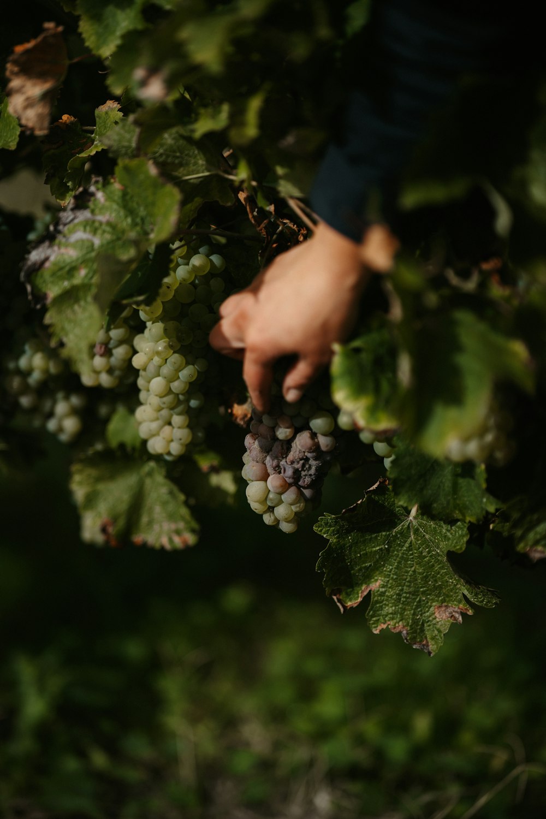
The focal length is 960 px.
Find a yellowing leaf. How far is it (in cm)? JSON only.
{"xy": [397, 569], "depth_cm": 63.9}
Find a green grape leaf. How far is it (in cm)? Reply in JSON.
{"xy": [104, 252], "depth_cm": 58.4}
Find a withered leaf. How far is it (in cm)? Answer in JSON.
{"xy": [36, 78], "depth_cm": 58.0}
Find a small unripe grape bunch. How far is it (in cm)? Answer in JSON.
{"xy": [178, 351], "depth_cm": 67.2}
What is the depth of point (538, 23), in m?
0.495
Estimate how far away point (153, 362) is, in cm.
67.4
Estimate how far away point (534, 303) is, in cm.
50.1
